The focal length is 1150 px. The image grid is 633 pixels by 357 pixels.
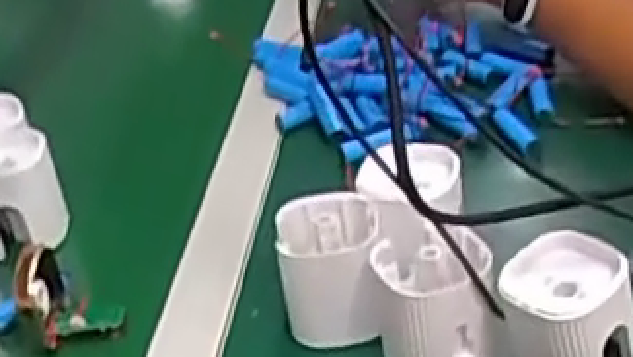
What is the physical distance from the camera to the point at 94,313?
26.79 inches

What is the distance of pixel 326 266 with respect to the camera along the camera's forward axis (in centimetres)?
58.7

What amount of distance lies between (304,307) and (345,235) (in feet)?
0.146

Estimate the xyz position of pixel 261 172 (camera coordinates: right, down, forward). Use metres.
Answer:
(-0.039, -0.004, 0.829)

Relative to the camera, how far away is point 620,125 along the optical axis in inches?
30.16

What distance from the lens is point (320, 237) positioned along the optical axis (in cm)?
59.7

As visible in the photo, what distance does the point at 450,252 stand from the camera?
0.552 metres

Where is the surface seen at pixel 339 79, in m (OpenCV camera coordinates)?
(0.017, -0.072, 0.833)

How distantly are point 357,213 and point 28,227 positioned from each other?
23.7 centimetres

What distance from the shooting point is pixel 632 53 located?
83.5cm

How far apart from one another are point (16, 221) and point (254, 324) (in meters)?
0.186

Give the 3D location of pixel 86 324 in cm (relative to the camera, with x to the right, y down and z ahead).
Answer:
(-13.1, 8.4, 66.3)

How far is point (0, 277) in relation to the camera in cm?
77.0

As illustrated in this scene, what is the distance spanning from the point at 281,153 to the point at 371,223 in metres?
0.242

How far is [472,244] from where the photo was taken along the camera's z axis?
1.837 ft

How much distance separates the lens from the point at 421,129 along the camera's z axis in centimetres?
80.5
